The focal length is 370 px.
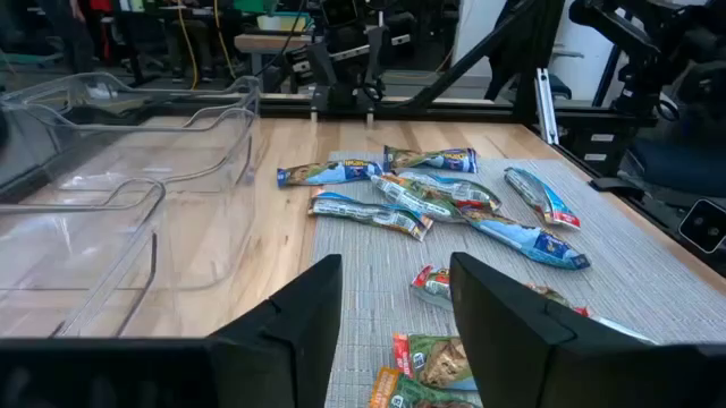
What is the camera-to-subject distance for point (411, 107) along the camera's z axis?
72.9cm

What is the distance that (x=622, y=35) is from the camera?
742 millimetres

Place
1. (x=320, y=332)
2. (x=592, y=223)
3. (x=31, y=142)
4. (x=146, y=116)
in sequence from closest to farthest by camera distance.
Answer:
(x=320, y=332)
(x=592, y=223)
(x=31, y=142)
(x=146, y=116)

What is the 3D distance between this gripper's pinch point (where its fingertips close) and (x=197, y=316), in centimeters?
23.3

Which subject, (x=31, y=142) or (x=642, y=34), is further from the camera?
(x=642, y=34)

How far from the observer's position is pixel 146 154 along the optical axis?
0.535 meters

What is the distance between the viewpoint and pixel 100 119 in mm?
594

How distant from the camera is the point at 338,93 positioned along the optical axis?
69.6 centimetres

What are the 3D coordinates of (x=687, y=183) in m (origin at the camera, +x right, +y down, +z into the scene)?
(1.338, -0.102, 1.509)

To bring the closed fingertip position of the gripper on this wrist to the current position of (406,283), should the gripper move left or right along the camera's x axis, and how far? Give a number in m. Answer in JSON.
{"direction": "right", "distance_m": 0.026}

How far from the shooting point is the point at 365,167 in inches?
19.25

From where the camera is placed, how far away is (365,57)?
0.526 meters

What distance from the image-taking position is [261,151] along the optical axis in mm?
564

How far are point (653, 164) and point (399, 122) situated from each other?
57.15 inches

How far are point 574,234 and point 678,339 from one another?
0.454ft

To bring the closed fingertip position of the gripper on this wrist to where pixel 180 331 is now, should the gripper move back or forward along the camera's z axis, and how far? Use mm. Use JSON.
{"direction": "forward", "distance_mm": 162}

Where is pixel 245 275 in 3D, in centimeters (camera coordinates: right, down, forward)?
(-10.7, 6.1, 32.7)

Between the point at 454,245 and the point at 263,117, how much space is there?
0.492 meters

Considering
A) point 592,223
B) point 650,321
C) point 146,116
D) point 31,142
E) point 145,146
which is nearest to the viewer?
point 650,321

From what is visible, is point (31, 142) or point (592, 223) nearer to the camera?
point (592, 223)

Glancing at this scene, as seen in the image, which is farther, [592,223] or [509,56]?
[509,56]

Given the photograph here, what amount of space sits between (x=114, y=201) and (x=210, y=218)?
125 millimetres

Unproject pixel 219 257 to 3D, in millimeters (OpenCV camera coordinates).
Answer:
(-138, 47, 344)

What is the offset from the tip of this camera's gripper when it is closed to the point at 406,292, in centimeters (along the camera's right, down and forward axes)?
(2.5, 5.5, 21.0)

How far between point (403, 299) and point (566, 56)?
9.776ft

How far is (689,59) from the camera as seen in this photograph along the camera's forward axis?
0.653 meters

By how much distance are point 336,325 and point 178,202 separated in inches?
15.45
